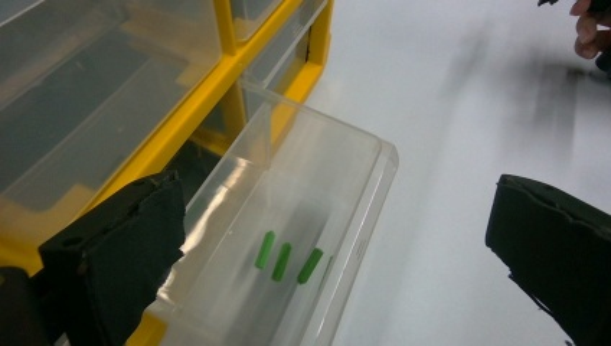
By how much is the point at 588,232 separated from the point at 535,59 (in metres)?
0.40

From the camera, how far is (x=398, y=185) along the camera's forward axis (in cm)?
26.9

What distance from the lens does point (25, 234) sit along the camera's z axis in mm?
97

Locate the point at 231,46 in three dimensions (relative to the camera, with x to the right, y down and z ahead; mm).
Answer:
(-37, -63, 156)

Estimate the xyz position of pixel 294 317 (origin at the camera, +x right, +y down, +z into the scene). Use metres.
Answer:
(-0.007, 0.097, 0.210)

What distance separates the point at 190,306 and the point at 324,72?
0.25 metres

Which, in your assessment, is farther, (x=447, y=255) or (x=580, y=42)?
(x=580, y=42)

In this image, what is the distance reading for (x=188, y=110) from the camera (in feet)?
0.47

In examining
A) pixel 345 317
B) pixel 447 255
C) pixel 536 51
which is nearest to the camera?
pixel 345 317

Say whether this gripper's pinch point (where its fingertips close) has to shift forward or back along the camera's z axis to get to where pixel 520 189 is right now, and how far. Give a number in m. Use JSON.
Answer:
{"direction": "back", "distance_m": 0.037}

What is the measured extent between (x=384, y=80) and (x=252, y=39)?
7.86 inches

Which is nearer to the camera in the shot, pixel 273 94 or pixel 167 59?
pixel 167 59

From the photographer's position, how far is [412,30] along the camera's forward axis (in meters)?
0.38

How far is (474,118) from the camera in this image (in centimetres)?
31.4

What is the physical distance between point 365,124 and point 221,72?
175mm

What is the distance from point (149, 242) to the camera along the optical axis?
7.1 cm

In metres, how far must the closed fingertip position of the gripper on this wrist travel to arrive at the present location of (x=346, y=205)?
0.14

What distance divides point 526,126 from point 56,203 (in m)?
0.38

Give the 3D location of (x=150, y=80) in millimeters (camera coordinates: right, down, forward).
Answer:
(-60, -36, 119)

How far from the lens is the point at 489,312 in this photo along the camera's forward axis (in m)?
0.22

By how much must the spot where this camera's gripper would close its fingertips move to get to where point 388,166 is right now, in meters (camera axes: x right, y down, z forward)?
(0.031, -0.011, 0.042)

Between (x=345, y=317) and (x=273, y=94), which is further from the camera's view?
(x=345, y=317)

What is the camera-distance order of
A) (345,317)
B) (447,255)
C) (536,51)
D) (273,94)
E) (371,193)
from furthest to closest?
(536,51) → (447,255) → (345,317) → (273,94) → (371,193)

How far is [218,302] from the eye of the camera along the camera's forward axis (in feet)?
0.69

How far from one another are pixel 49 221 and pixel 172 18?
8.4 centimetres

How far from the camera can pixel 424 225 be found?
0.25m

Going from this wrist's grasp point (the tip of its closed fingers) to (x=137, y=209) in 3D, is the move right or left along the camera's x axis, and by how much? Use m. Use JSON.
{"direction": "left", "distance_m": 0.046}
